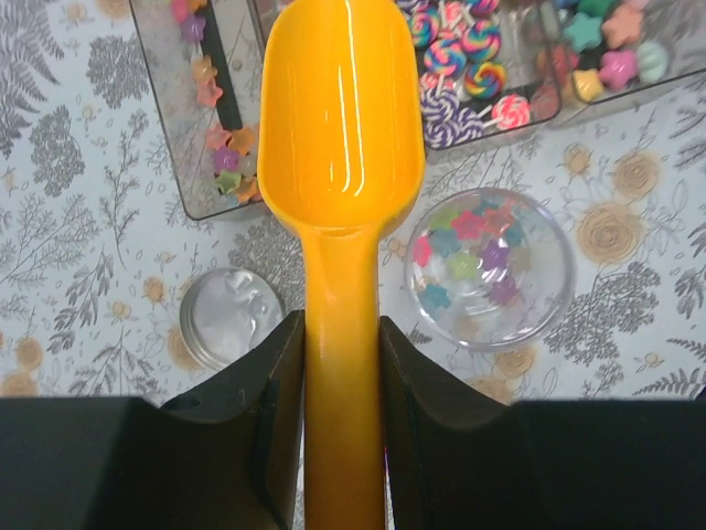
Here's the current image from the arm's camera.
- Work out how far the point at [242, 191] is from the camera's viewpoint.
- approximately 0.328 metres
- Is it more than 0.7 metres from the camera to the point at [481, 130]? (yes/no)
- no
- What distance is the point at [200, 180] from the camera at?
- approximately 0.342 metres
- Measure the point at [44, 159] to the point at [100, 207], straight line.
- approximately 0.067 metres
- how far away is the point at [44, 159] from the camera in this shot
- approximately 0.365 metres
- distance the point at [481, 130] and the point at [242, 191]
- approximately 0.178 metres
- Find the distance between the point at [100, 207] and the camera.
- approximately 0.360 metres
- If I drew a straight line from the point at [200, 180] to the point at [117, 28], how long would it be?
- approximately 0.140 metres
